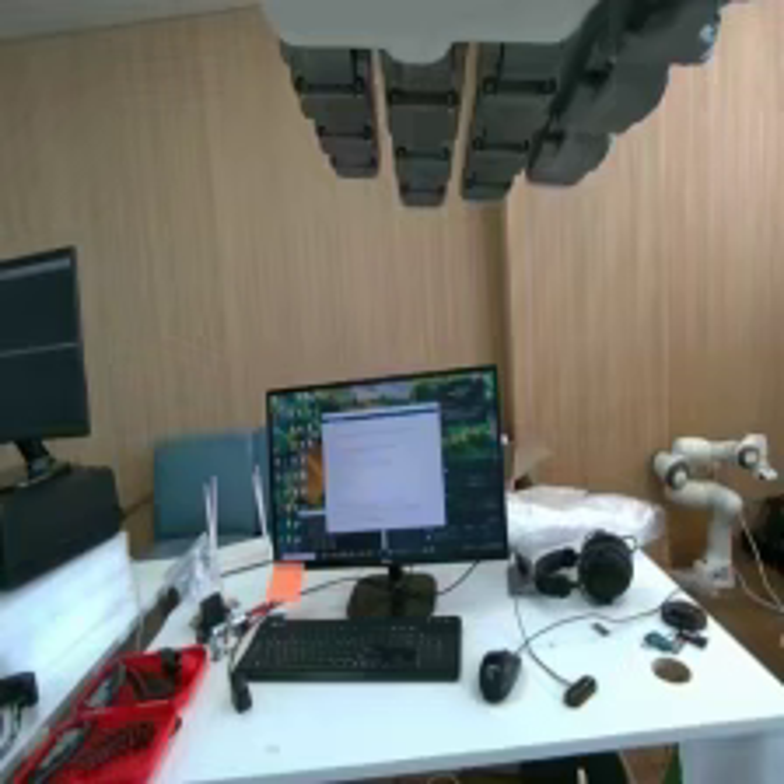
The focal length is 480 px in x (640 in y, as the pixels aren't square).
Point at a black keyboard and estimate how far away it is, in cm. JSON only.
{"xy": [365, 649], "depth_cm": 95.3}
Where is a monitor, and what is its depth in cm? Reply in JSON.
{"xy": [397, 470], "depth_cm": 109.7}
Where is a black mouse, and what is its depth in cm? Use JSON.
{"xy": [498, 670], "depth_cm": 82.6}
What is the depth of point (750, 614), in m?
2.396
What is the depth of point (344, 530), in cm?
111.3
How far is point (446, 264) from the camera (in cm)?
283.7
